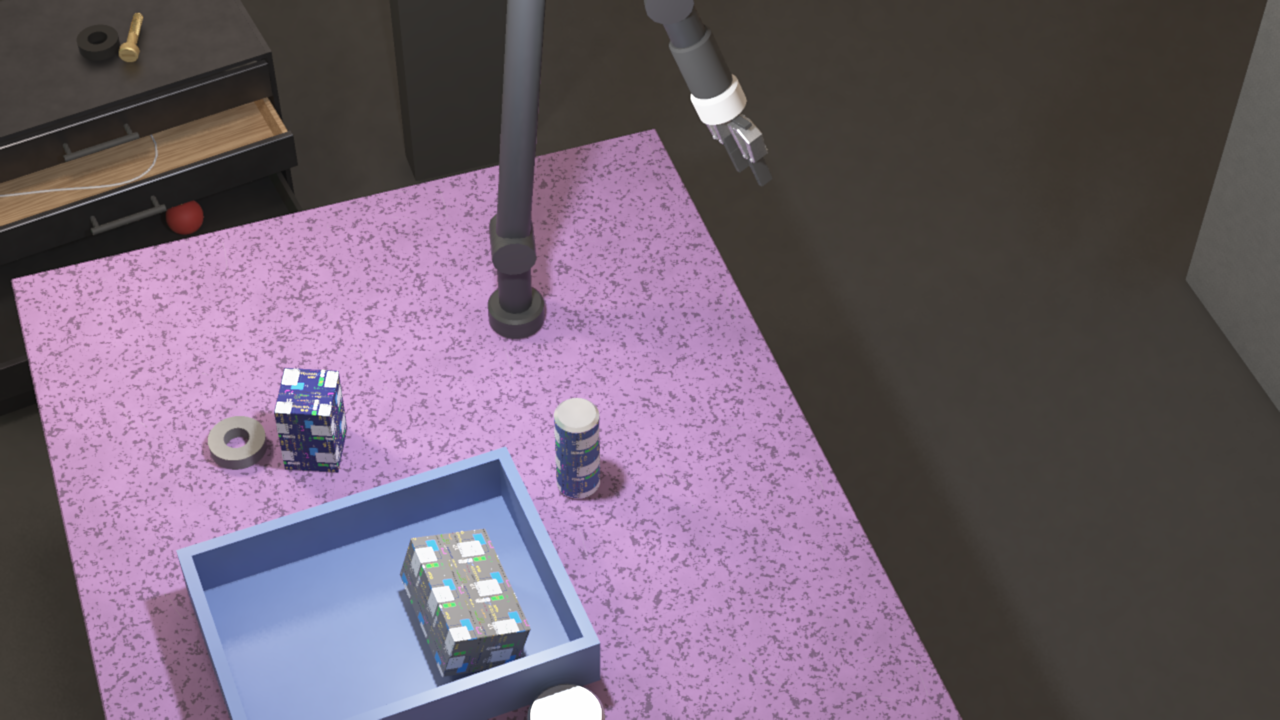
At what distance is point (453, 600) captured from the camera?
236.0 centimetres

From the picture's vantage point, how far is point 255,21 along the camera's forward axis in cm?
409.3

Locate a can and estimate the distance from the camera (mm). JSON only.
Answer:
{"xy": [577, 447], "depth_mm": 2483}

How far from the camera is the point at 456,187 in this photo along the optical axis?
9.558ft

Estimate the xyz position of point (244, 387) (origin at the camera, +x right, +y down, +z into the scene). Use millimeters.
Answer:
(-499, 35, 2674)

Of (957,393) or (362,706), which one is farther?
(957,393)

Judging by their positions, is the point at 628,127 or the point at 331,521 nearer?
the point at 331,521

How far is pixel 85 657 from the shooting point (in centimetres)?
313.8

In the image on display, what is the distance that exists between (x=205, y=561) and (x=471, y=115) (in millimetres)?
1475

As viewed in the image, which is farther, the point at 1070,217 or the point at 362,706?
the point at 1070,217

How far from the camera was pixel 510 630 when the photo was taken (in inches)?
92.59

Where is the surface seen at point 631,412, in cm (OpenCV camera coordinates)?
(-1.1, 6.6, 265.2)

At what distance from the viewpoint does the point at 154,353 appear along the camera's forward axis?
2.710 meters

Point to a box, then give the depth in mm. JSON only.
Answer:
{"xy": [464, 602], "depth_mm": 2363}

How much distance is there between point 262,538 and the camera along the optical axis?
2439mm

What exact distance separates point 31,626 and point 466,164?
115.4 cm

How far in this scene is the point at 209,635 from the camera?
2340mm

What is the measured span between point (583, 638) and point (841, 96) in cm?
186.2

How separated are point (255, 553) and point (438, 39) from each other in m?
1.365
